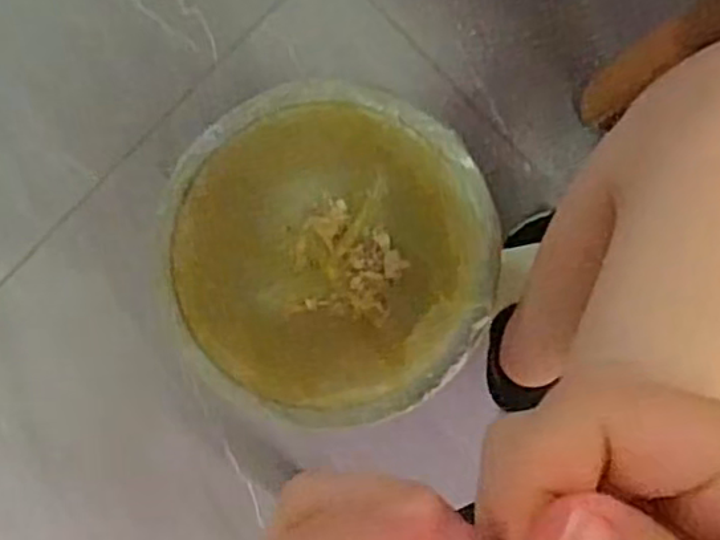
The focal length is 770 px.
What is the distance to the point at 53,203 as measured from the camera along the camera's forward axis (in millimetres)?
889

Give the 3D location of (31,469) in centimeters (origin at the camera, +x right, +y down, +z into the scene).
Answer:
(-41.0, 24.8, 90.0)

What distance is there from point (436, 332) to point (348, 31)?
426 mm

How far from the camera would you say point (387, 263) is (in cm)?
84.2

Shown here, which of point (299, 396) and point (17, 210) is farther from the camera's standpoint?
point (17, 210)

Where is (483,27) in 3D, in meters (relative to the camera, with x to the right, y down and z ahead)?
(0.123, -0.256, 0.872)

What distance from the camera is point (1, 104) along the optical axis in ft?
2.910

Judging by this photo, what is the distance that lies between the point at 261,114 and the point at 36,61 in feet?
1.451

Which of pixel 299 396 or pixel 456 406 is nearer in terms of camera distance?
pixel 299 396

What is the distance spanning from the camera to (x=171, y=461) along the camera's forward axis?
90.0 cm

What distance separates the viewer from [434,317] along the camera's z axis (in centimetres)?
63.3

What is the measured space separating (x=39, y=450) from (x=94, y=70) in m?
0.467

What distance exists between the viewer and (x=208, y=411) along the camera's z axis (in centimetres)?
88.7

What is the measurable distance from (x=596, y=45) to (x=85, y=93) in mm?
563

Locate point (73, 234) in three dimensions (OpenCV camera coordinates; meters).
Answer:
(-0.348, -0.044, 0.895)

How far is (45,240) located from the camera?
34.95 inches

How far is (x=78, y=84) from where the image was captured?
0.894 meters

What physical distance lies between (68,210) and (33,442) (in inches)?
11.40

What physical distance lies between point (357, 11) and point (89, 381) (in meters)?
0.529

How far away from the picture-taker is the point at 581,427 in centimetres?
14.6
